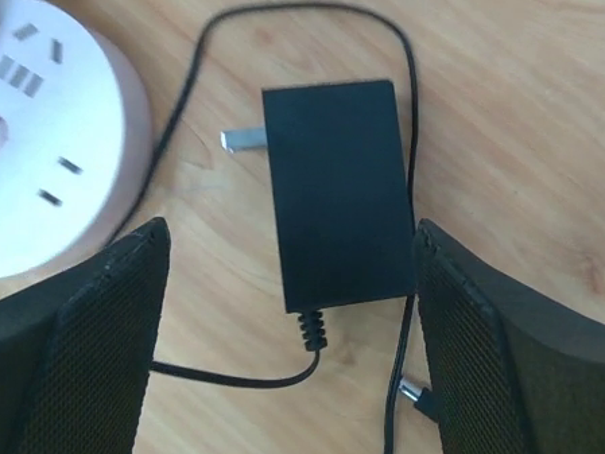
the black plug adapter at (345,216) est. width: 4.2cm.
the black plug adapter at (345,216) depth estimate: 18.6cm.
